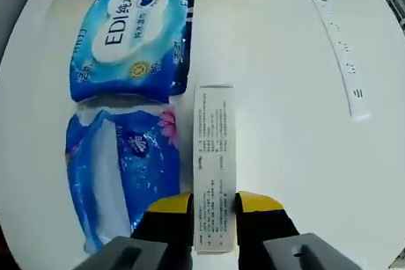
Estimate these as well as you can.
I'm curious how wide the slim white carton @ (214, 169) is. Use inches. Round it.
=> about 1 in
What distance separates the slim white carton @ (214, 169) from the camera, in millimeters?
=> about 111 mm
